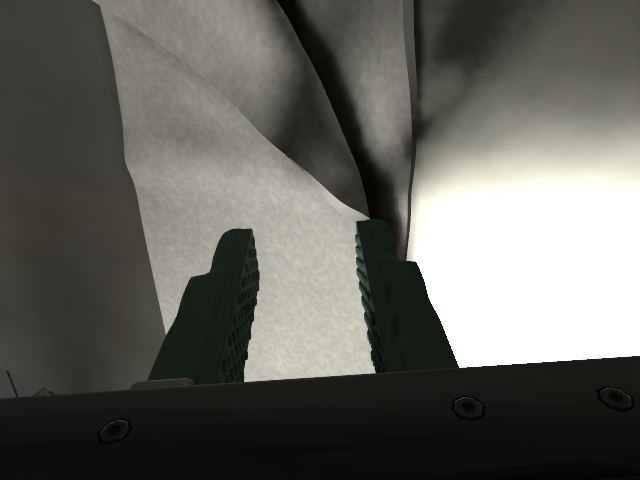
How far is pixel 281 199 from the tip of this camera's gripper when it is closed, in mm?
48

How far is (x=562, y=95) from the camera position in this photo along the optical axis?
15.2 cm

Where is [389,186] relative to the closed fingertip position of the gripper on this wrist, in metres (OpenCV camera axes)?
(0.031, -0.024, 0.020)

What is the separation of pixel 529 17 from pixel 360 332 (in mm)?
138

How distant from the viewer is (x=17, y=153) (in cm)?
29.0

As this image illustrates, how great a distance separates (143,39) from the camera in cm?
20.1

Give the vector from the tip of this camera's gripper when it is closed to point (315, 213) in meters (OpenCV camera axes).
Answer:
(0.003, -0.014, 0.038)

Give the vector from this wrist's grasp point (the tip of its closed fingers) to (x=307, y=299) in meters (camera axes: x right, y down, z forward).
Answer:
(-0.001, 0.024, 0.060)

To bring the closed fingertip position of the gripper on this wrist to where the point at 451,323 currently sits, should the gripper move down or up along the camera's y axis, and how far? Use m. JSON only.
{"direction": "down", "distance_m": 0.032}

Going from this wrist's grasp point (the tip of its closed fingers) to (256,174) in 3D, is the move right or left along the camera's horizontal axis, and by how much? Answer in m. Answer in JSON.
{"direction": "left", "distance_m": 0.022}

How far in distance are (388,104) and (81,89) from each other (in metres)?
0.163

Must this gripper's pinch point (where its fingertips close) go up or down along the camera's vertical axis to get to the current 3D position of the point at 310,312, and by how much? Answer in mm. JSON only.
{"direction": "down", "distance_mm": 30}

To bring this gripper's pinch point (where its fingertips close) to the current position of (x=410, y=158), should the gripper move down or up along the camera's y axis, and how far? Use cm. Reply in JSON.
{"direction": "up", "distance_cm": 3.3}

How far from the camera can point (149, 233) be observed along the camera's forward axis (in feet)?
0.809

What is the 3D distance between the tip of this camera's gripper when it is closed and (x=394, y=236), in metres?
0.046

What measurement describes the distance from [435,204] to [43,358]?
35.4 centimetres

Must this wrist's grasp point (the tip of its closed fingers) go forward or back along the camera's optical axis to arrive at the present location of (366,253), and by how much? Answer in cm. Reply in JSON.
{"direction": "back", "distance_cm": 2.6}

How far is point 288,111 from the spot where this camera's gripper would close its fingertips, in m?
0.048

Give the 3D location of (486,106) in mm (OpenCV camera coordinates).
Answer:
(56, -45, 163)

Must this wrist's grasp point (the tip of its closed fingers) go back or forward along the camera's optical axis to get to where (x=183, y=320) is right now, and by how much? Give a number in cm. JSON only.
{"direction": "back", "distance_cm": 4.9}
